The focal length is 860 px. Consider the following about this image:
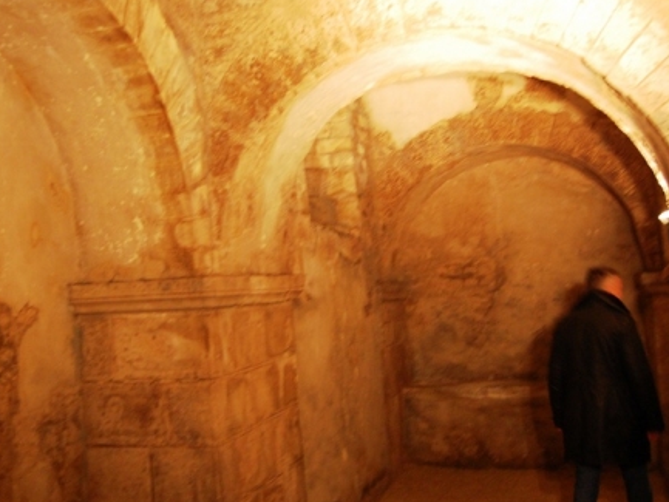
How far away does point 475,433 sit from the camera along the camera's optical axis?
23.3ft

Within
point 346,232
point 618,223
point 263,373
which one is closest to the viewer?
point 263,373

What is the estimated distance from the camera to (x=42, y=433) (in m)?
3.38

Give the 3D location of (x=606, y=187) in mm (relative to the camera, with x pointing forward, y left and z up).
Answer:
(7184, -2193, 519)

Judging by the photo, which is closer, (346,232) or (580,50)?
(580,50)

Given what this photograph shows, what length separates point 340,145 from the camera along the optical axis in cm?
593

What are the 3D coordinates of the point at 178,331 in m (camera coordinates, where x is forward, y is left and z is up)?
(3.66, 0.66, -0.34)

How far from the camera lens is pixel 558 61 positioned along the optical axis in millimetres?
3831

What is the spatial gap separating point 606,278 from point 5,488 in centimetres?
308

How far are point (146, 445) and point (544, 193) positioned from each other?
15.2 feet

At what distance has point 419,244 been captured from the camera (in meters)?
7.46

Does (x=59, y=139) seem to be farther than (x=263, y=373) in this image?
No

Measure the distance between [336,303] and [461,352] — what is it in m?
2.22

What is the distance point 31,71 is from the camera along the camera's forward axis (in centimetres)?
329

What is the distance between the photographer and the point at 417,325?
7.54 meters

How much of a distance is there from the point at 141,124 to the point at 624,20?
1.99 meters

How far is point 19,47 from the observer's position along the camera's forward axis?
316cm

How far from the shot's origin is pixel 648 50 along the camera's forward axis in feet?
11.5

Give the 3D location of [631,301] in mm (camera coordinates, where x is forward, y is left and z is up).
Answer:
(7095, -2340, -397)

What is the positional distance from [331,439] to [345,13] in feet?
8.59

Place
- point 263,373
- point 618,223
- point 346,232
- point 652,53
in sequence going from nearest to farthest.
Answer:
point 652,53, point 263,373, point 346,232, point 618,223

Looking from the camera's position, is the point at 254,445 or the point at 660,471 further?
the point at 660,471

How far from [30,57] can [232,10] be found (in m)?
1.00
